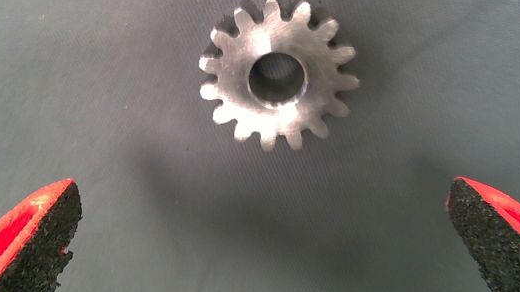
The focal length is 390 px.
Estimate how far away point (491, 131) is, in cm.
12.7
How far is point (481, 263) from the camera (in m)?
0.086
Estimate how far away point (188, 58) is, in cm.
12.7
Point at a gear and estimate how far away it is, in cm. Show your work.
Location: (268, 104)
Endpoints: (276, 1), (281, 135)
Apparent span = sqrt((281 - 276)**2 + (135 - 1)**2) = 134 px
Actual span ~ 3.7 cm
Depth = focal length * actual span / apparent span = 390 * 3.7 / 134 = 10.8 cm
